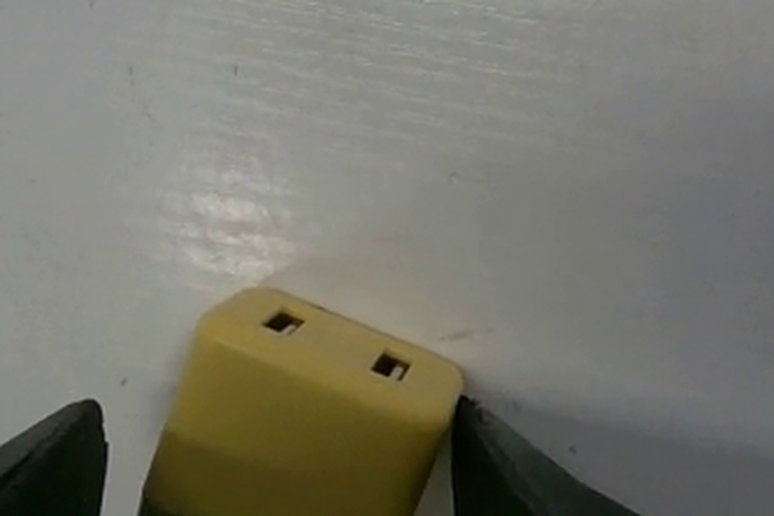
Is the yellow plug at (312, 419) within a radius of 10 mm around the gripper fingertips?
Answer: no
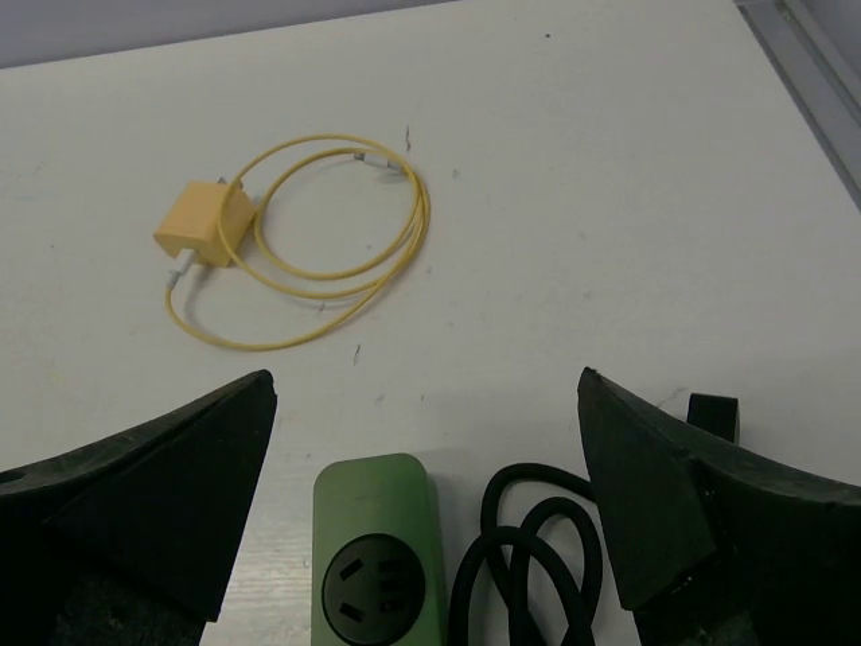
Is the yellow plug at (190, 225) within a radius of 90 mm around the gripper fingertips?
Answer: no
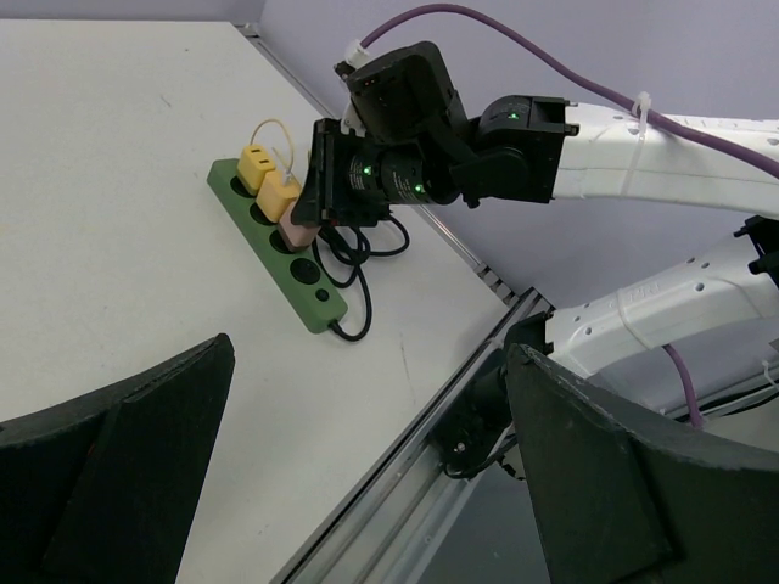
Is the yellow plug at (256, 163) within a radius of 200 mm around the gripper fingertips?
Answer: no
